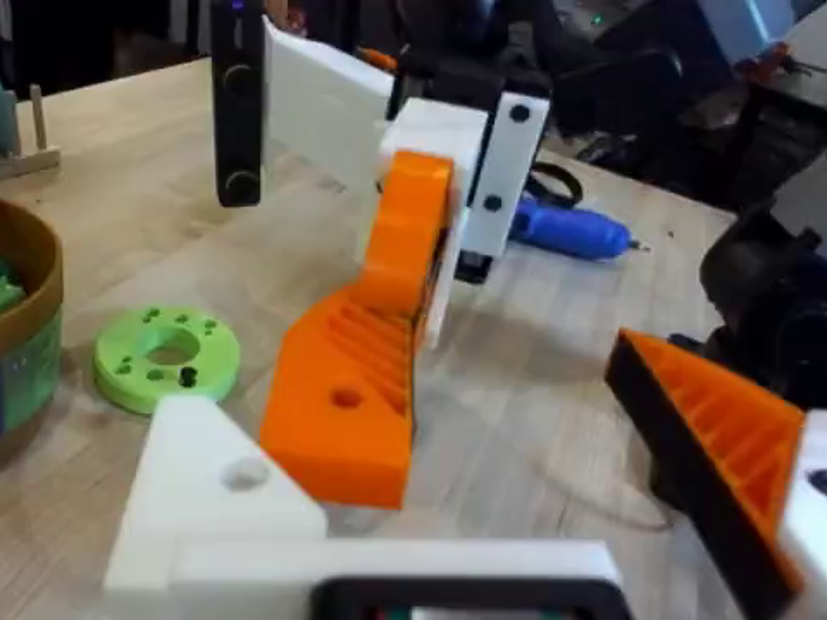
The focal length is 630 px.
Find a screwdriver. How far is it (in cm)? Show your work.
Pixel: (562, 228)
Edge pixels: (575, 254), (586, 211)
Size in the image = √((586 - 575)² + (254 - 211)²) = 44 px
True size ≈ 4.3 cm
Distance from the camera = focal length · true size / size in the image = 630 · 4.3 / 44 = 61.6 cm
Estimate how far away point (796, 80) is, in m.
1.873
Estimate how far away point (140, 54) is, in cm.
240.6
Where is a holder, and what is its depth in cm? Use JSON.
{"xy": [207, 491], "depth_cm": 10.9}
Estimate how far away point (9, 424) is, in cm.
30.3
